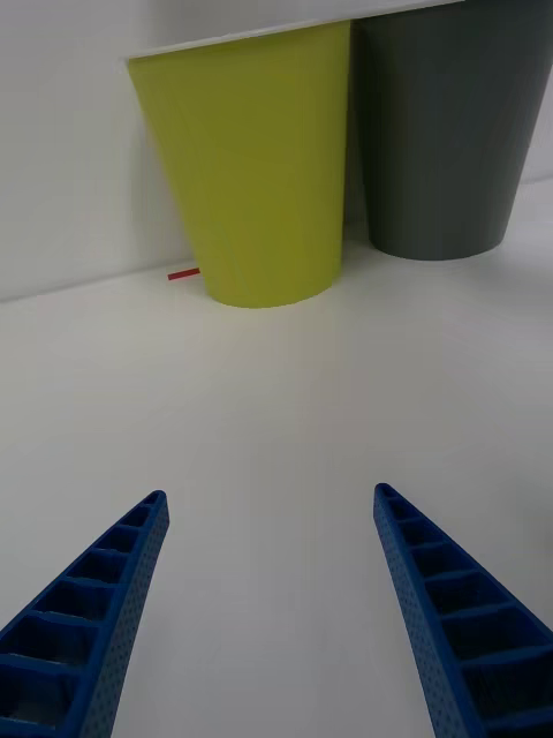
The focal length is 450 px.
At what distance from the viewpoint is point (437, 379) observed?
0.337 m

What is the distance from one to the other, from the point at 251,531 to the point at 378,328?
0.227 metres

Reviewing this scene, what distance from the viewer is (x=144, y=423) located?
13.48 inches

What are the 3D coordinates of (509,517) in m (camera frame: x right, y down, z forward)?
(0.123, 0.076, 0.236)

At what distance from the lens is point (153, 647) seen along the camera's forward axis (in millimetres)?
206

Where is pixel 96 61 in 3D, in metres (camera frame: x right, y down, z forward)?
(-0.184, -0.319, 0.462)

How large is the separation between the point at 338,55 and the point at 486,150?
0.166 metres

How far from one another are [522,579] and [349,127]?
1.554ft

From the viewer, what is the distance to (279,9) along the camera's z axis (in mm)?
474

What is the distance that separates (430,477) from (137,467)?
18.8cm

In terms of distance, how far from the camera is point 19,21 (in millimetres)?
431

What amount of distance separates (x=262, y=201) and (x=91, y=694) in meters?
0.377

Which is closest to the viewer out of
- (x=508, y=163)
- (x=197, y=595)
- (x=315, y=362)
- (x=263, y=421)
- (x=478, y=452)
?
(x=197, y=595)

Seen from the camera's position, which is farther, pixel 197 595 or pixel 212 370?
pixel 212 370

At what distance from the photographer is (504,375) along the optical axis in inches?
13.07

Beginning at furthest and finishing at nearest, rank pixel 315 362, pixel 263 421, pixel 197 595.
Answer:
pixel 315 362 > pixel 263 421 > pixel 197 595

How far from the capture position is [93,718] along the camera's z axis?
0.085m

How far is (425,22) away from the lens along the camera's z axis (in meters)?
0.365

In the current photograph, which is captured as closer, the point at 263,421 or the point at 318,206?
the point at 263,421

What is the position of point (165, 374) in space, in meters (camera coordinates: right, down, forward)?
(-0.095, 0.002, 0.394)

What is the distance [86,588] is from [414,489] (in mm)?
194

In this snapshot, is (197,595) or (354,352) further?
(354,352)

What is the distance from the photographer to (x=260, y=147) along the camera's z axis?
0.368m
